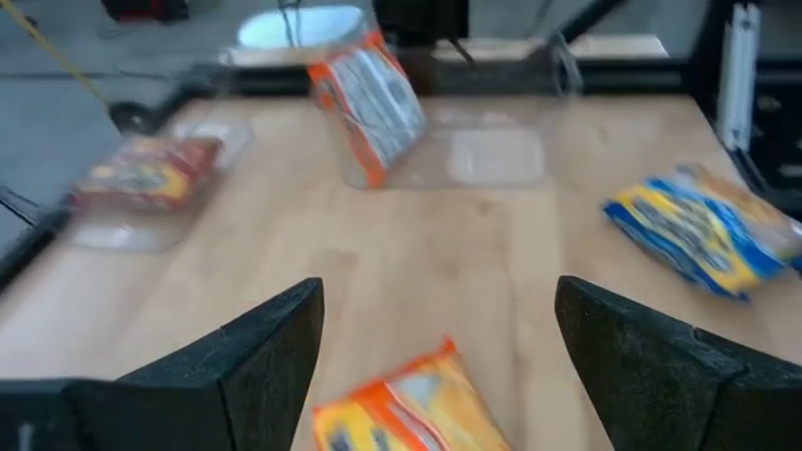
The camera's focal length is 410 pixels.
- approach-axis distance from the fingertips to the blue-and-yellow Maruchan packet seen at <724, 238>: 20.2 cm.
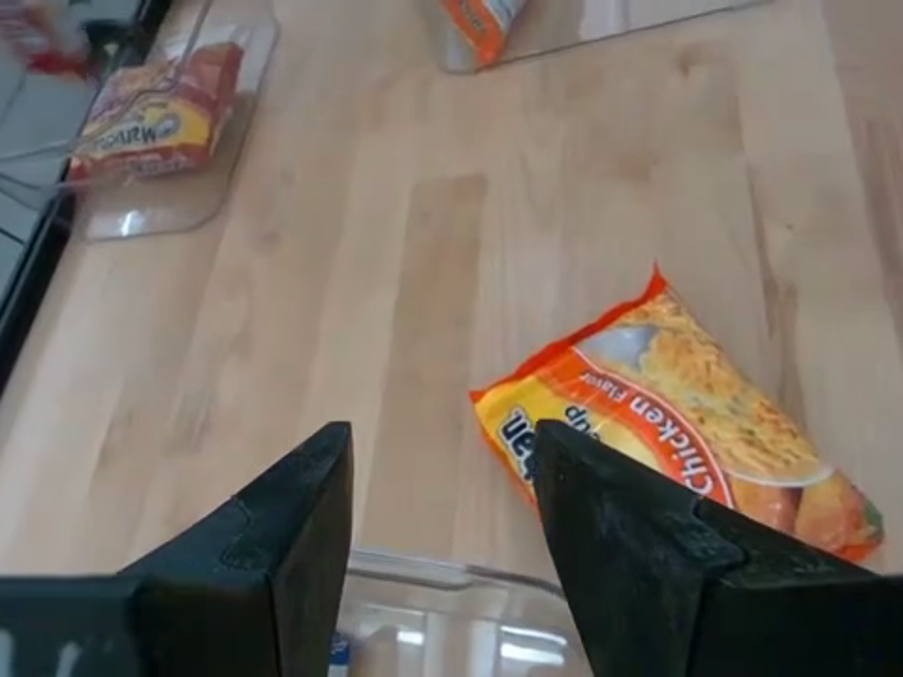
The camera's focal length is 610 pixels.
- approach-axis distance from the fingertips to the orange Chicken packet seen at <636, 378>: 14.0 cm.
